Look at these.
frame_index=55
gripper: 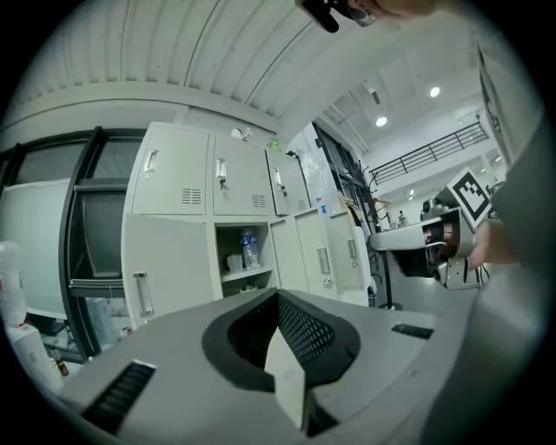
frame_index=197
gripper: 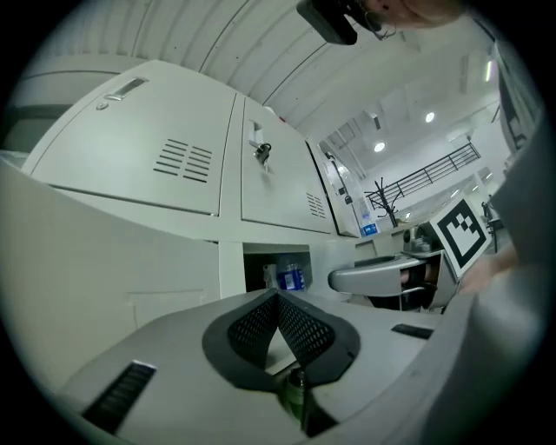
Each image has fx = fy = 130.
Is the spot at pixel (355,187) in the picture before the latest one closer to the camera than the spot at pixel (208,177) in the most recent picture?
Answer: No.
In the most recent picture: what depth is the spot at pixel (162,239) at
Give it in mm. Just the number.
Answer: 79
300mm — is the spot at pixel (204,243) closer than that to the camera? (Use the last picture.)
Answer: Yes.
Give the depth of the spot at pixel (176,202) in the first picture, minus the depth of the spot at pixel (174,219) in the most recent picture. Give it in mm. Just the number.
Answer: 280
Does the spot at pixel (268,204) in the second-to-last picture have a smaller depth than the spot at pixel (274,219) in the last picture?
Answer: No.
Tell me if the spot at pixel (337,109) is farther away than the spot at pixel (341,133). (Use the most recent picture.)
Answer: No.
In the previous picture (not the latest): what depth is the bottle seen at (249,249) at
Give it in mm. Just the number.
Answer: 604
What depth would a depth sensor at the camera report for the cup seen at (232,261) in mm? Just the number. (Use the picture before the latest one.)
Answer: 543
